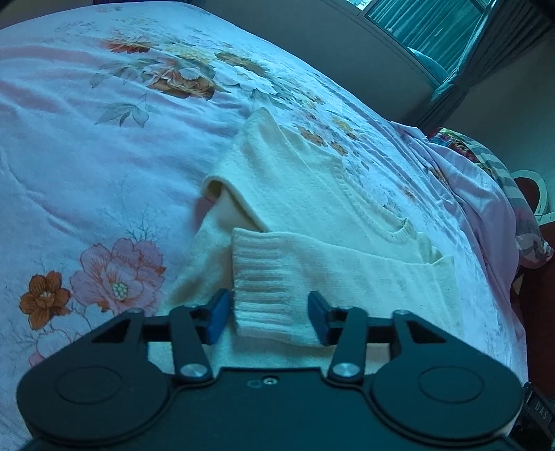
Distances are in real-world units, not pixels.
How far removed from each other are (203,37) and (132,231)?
60.7 cm

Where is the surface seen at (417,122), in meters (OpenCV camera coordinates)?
(1.037, -0.798, 1.486)

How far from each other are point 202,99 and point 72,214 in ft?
0.75

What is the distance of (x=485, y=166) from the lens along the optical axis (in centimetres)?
76.2

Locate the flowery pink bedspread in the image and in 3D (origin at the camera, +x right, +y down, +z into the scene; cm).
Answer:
(86, 173), at (-13.7, -4.6, 15.2)

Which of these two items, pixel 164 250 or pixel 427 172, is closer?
pixel 164 250

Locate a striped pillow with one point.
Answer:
(499,166)

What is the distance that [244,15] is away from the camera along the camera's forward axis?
1.24m

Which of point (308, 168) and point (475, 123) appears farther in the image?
point (475, 123)

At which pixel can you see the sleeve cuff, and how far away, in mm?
(267, 277), 168 mm

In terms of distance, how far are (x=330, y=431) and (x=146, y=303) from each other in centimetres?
12.0

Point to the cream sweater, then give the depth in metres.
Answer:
(312, 195), 0.267 metres

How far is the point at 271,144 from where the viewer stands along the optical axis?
0.900ft

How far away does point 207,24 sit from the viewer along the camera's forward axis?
62.5 cm

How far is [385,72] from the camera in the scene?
55.18 inches

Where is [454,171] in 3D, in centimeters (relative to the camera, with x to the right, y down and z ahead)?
(64.7, -22.5, 72.5)

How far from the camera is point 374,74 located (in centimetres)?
142.4

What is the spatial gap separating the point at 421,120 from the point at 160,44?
174.7 centimetres

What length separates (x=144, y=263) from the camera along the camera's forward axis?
5.61 inches

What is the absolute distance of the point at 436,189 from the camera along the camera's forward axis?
28.66 inches
